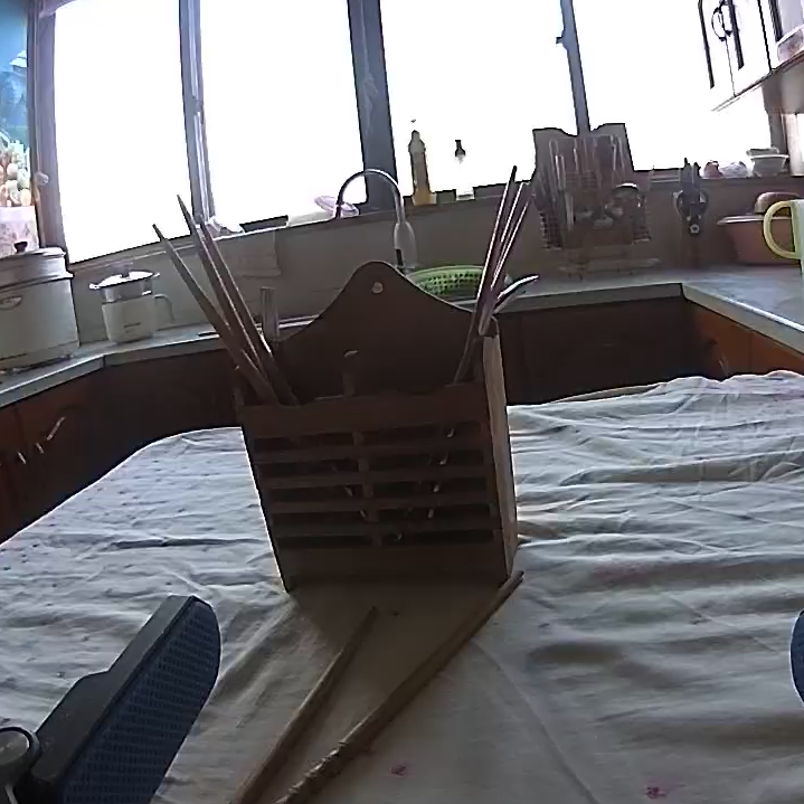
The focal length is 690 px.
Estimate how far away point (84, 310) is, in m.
2.074
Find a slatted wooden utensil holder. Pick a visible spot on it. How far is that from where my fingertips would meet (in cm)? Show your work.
Where the fingertips would meet: at (505, 590), depth ≈ 12.9 cm
Slatted wooden utensil holder: at (384, 473), depth ≈ 37.7 cm
Forward = object depth - fingertip depth = 37.7 - 12.9 = 24.8 cm
Right of the fingertips ≈ -6.5 cm
Down from the fingertips ≈ 0.4 cm
Total distance = √(forward² + right² + down²) = √(24.8² + (-6.5)² + 0.4²) = 25.6 cm
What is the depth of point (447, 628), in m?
0.344
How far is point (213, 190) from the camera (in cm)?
218.9
